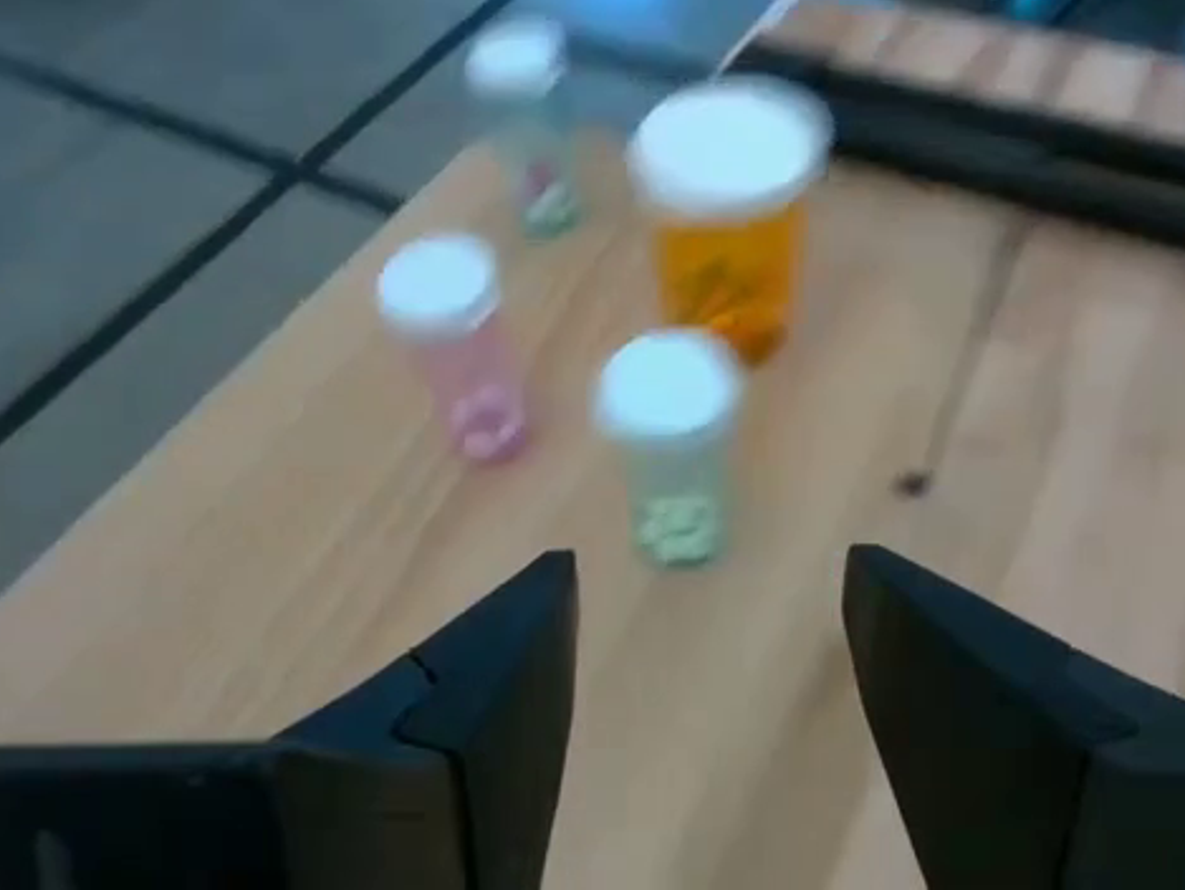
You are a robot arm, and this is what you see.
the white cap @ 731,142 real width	47 mm.
